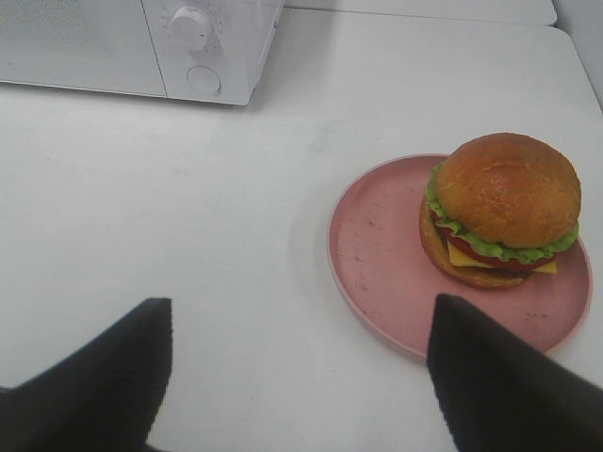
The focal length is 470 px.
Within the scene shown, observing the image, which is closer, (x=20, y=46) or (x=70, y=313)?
(x=70, y=313)

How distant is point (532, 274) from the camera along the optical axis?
15.59 inches

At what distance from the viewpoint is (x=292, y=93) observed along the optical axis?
0.556m

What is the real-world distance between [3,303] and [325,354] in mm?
265

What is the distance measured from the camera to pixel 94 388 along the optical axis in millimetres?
77

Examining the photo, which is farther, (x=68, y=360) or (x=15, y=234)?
(x=15, y=234)

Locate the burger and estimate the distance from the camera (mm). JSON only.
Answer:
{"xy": [504, 208], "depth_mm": 339}

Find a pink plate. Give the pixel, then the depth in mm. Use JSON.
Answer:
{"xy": [386, 273], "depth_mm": 402}

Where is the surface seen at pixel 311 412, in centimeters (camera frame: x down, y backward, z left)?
(14.6, -33.7, -0.7)

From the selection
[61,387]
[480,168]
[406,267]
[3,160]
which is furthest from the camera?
[3,160]

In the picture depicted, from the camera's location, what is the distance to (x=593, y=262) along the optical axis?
421mm

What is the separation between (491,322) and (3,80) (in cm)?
60.3

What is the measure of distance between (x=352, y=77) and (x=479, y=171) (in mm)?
270

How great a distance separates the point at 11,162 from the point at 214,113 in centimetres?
21.2

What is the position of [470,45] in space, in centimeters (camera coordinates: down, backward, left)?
(-21.2, -62.0, -22.1)

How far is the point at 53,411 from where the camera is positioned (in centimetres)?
6.9

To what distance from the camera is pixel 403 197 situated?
0.453 metres

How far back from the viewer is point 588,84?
57.7 cm

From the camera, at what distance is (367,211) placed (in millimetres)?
441
